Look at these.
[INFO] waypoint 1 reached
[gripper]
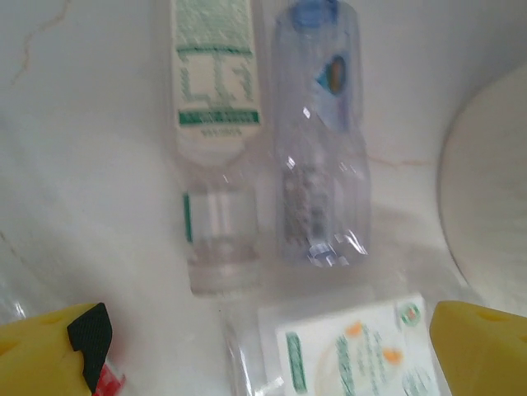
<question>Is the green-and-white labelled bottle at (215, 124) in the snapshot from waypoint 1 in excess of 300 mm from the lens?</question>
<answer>nope</answer>
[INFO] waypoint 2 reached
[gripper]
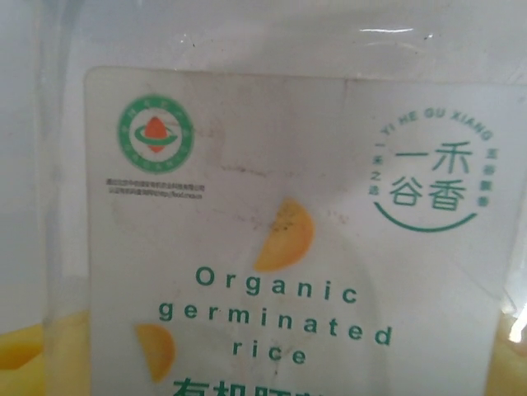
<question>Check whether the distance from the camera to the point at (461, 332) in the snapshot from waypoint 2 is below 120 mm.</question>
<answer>yep</answer>
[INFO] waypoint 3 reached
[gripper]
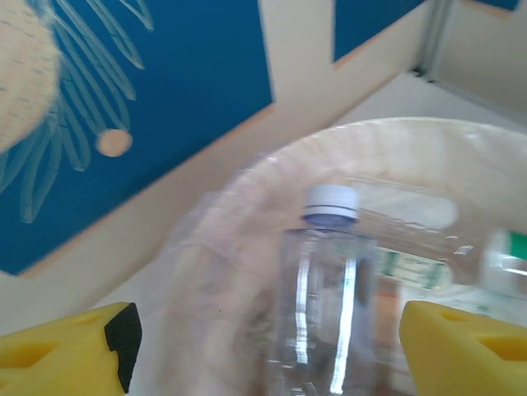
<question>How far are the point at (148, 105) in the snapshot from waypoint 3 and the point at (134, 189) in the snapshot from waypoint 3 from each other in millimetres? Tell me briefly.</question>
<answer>About 118 mm.</answer>
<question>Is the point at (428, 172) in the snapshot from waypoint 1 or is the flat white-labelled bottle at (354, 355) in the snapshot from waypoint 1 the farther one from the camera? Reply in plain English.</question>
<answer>The point at (428, 172) in the snapshot from waypoint 1, I'd say.</answer>
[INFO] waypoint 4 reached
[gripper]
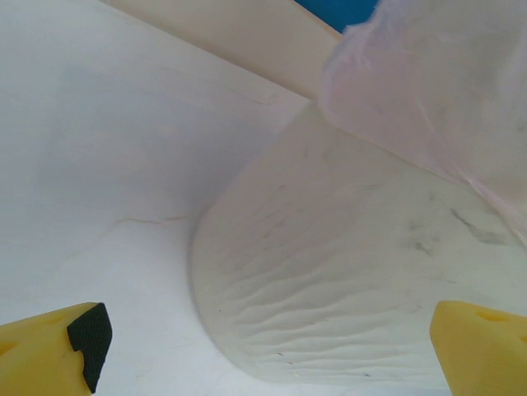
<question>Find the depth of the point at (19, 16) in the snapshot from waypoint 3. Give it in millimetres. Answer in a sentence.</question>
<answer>It's about 252 mm away.</answer>
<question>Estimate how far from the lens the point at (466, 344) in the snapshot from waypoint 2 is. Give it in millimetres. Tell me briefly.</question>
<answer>About 65 mm.</answer>
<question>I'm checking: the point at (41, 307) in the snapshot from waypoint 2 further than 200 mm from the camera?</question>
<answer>nope</answer>
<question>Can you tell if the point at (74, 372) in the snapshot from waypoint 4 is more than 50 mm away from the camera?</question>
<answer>yep</answer>
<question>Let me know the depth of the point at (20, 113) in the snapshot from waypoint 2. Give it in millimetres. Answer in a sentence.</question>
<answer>The depth is 143 mm.</answer>
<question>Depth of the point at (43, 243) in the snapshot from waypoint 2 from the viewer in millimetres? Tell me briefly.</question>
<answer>145 mm or so.</answer>
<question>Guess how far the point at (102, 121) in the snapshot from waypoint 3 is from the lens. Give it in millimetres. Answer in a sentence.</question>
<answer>It's about 345 mm away.</answer>
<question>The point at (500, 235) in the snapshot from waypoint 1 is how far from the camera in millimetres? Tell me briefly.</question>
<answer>About 197 mm from the camera.</answer>
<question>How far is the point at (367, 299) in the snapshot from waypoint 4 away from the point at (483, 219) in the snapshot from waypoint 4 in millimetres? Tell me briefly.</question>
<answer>About 70 mm.</answer>
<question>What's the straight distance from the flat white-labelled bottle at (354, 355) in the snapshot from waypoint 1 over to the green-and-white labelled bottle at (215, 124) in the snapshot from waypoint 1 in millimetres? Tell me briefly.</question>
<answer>Roughly 135 mm in a straight line.</answer>
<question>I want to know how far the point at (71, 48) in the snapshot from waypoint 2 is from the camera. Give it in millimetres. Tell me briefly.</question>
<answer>Depth: 131 mm.</answer>
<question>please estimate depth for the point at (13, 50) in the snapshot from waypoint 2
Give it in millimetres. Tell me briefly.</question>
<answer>About 141 mm from the camera.</answer>
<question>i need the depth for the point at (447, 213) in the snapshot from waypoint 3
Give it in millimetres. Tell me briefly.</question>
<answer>About 252 mm.</answer>
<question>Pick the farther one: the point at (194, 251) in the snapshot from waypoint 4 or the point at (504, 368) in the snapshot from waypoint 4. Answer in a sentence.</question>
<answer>It would be the point at (194, 251) in the snapshot from waypoint 4.</answer>
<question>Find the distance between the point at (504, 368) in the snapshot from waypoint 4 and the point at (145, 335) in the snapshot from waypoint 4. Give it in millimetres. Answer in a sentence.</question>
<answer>That's roughly 255 mm.</answer>
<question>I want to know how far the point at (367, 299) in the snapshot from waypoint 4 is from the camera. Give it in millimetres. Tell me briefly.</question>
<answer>Depth: 168 mm.</answer>
